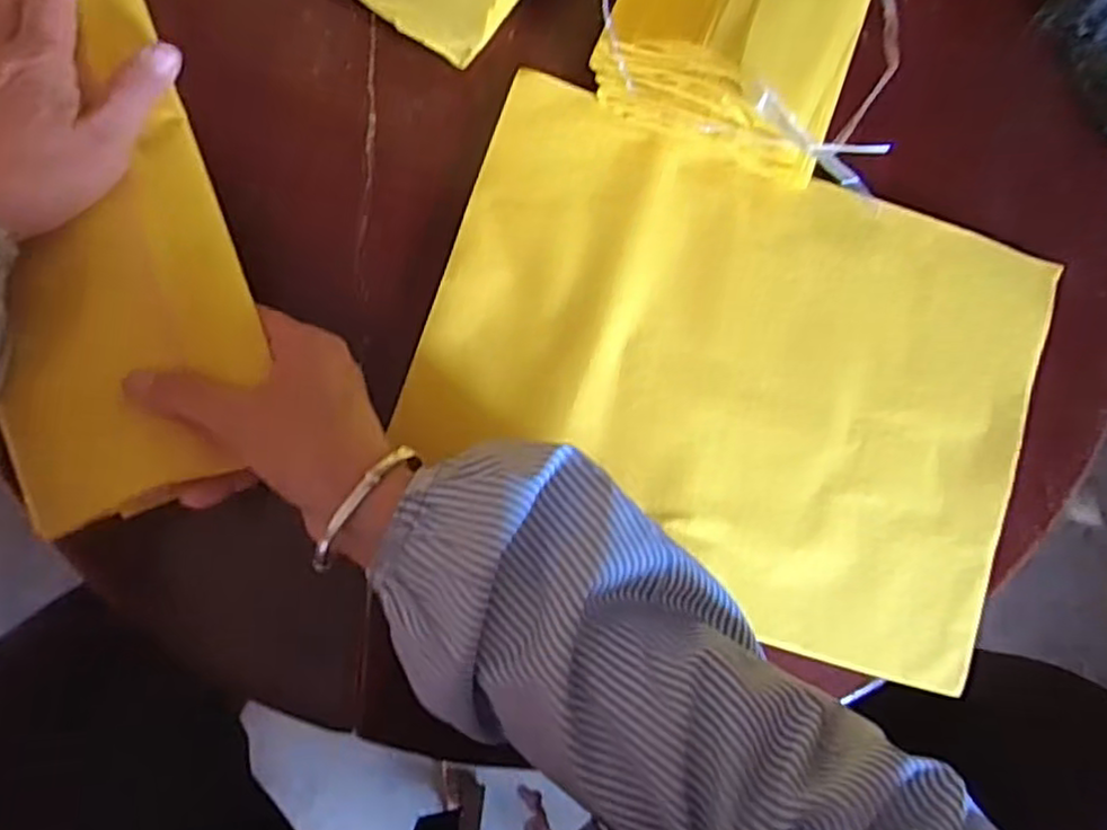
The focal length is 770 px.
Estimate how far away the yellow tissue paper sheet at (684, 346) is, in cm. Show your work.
Opposite edges: (438, 286), (1012, 495)
Physical size ~ 34.3 cm
Size in pixels = sqrt((1012 - 438)**2 + (495 - 286)**2) = 611 px
Depth = focal length * physical size / size in pixels = 770 * 34.3 / 611 = 43.2 cm
